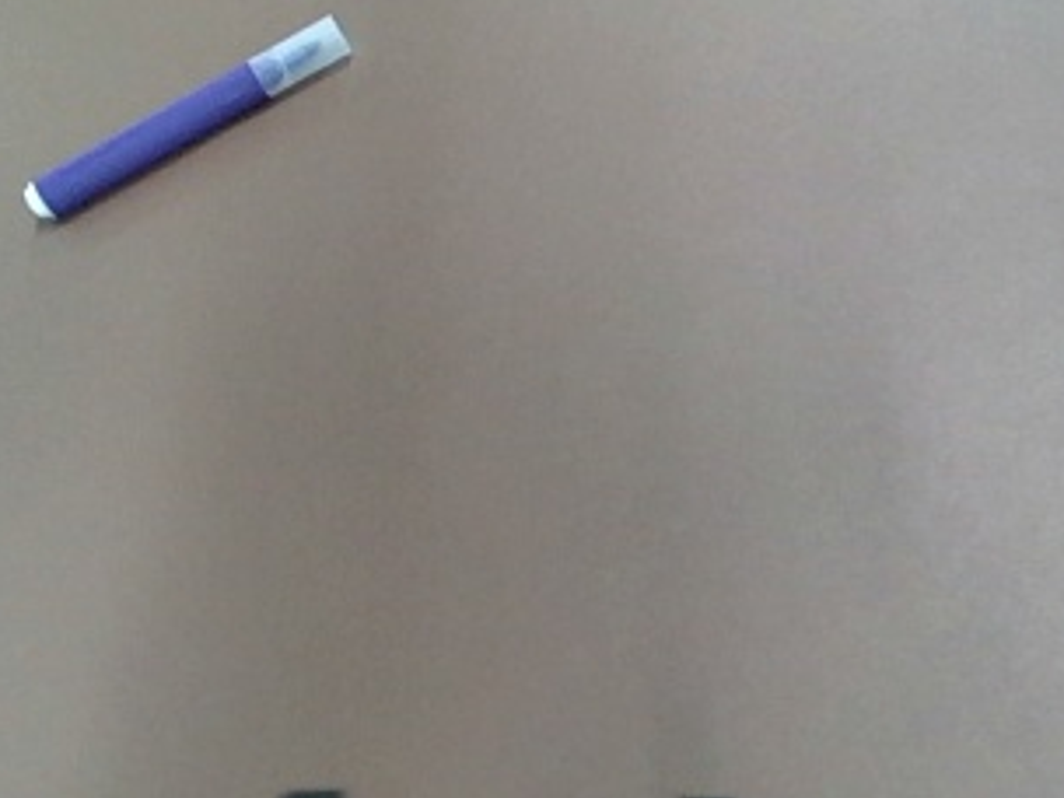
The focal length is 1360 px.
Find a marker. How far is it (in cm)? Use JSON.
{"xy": [243, 89], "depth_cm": 49.5}
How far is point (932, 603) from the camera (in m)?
0.337
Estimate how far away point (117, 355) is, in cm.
45.6
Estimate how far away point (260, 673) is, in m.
0.379
